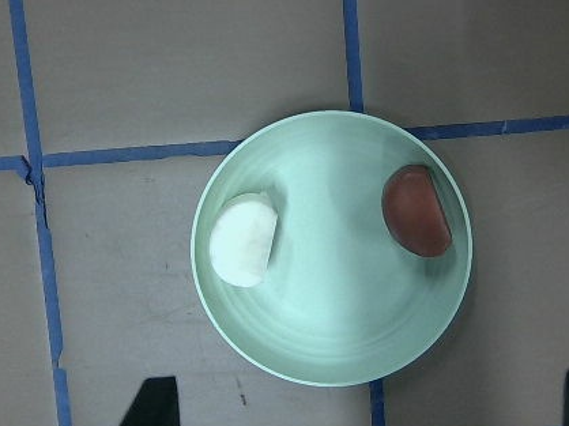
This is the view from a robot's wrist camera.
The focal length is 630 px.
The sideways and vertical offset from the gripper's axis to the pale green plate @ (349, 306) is 0.9 cm right and 8.4 cm down.
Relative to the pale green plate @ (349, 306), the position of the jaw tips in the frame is lower.
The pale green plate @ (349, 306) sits 31.9 cm from the gripper's fingertips.
